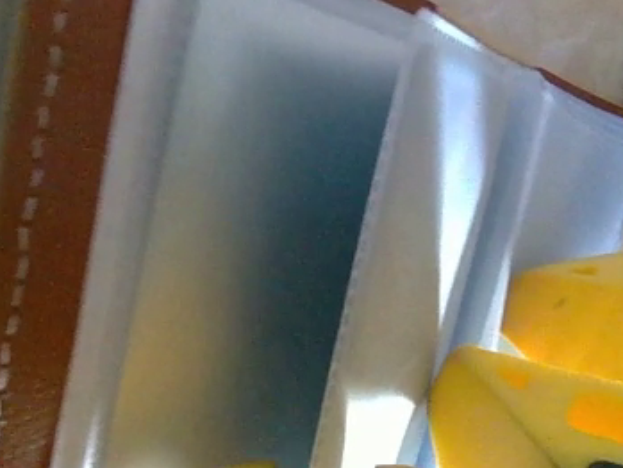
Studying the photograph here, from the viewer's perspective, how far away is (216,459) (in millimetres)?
95

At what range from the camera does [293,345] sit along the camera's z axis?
0.328 ft

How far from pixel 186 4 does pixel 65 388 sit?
0.044 meters

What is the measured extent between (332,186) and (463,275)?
1.57 inches

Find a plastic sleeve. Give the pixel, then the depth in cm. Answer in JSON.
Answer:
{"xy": [368, 272], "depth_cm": 10.7}

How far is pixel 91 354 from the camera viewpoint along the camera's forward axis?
78 millimetres

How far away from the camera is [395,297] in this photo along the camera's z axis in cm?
11.3

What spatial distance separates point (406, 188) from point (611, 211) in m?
0.078

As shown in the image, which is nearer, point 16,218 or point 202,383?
point 16,218

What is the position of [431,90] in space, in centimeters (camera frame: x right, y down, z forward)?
(1.8, -2.2, 10.6)

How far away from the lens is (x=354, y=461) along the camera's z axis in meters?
0.117

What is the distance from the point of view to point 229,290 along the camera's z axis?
0.089 m

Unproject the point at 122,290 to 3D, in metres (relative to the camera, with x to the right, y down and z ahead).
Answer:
(-0.021, 0.006, 0.079)

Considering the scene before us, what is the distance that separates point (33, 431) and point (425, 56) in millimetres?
72

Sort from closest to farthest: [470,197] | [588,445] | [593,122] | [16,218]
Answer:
1. [16,218]
2. [588,445]
3. [470,197]
4. [593,122]

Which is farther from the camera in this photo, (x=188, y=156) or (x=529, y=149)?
(x=529, y=149)

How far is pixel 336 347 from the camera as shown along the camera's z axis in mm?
106

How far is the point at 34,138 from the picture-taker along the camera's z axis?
68 millimetres
